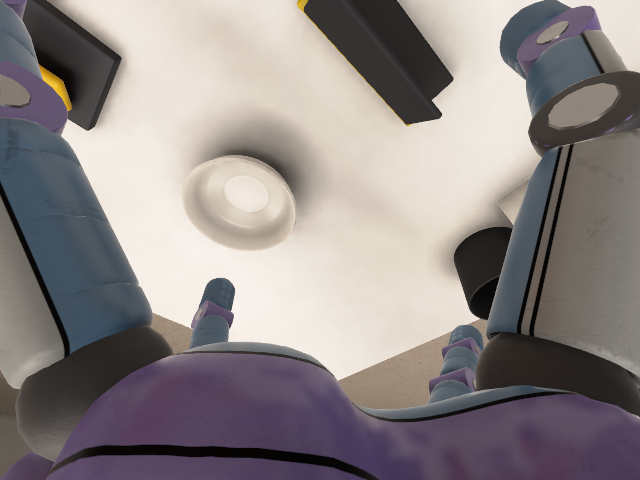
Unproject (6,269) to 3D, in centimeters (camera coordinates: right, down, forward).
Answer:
(-4.9, 0.5, 4.7)

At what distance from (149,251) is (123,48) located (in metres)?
0.228

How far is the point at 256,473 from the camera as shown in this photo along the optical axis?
2.5 centimetres

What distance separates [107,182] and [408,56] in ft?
1.018

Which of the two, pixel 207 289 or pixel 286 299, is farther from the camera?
pixel 286 299

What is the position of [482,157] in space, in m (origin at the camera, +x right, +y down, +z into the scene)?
(0.155, -0.079, 0.285)

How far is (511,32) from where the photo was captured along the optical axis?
108 mm

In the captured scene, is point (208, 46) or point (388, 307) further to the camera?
point (388, 307)

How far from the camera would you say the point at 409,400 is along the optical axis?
2572 millimetres

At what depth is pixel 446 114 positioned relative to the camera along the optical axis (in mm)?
259

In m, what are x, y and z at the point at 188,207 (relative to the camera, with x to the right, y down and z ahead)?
(-0.127, -0.031, 0.289)

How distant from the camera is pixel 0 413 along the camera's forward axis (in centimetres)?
296.5

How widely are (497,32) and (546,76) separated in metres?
0.186

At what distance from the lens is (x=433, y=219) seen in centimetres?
33.5

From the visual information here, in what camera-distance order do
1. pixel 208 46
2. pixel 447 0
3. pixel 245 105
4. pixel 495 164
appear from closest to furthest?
pixel 447 0, pixel 208 46, pixel 245 105, pixel 495 164

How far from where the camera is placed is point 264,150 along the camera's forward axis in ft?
0.932

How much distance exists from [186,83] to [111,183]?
0.144m

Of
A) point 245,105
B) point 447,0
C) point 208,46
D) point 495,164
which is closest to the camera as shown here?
point 447,0

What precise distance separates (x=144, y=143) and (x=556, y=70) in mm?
309

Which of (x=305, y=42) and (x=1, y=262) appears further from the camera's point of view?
(x=305, y=42)

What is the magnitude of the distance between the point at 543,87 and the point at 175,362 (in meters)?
0.107

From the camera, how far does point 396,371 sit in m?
2.211

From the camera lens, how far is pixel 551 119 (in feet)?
0.235
